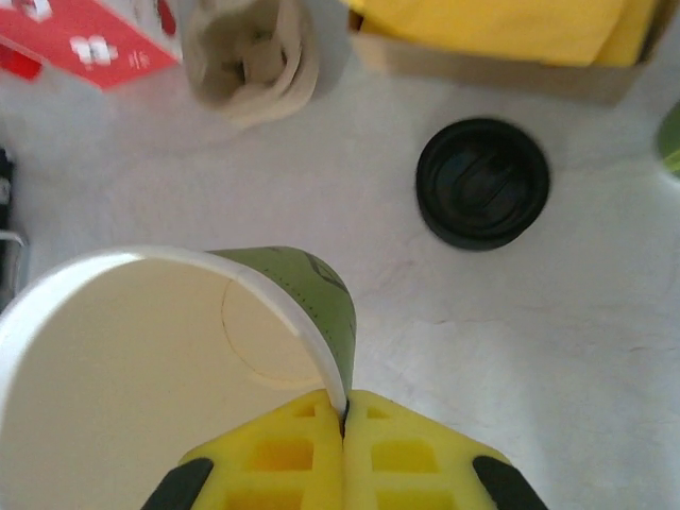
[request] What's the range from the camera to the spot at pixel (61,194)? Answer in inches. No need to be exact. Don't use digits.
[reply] nineteen inches
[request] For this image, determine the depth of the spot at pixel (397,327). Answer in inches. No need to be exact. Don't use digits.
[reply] fourteen inches
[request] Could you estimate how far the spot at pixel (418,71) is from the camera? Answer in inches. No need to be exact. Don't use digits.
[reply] fourteen inches
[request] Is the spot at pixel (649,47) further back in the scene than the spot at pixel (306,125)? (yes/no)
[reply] no
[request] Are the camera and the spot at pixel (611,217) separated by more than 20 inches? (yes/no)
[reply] no
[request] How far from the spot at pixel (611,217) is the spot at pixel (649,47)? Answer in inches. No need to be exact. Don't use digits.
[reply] four inches
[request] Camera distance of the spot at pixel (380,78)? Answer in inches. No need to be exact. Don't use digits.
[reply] fourteen inches
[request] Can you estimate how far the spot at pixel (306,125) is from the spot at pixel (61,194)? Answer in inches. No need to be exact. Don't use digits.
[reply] twelve inches
